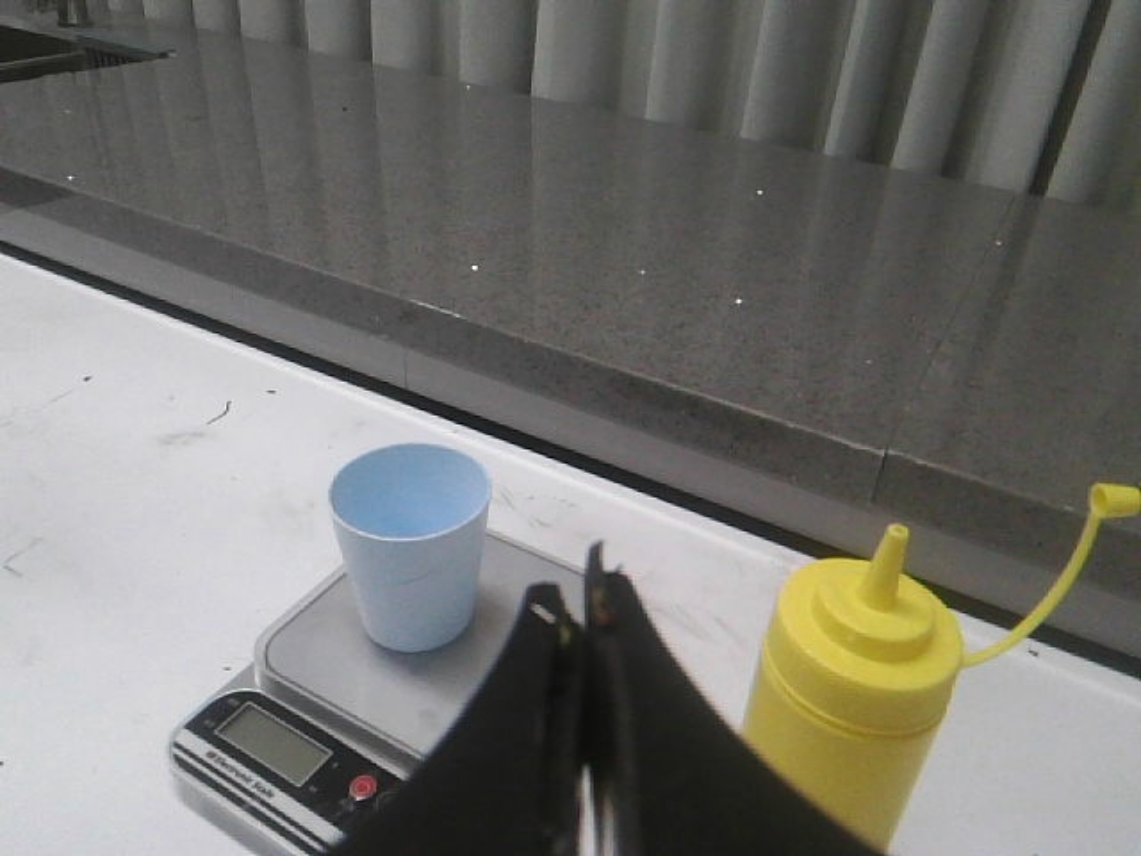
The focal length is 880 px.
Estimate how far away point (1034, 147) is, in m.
0.964
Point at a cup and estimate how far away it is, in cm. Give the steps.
Position in the image: (410, 503)
Edge pixels: (410, 444), (410, 651)
Span in pixels = 651 - 444 = 207 px
Real span ≈ 10.0 cm
Depth = focal length × real span / span in pixels = 880 × 10.0 / 207 = 42.5 cm
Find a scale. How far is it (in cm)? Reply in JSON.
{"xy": [298, 749], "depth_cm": 40.4}
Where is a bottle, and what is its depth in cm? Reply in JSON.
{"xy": [861, 660], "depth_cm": 27.6}
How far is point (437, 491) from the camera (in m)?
0.434
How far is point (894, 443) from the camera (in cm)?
51.7
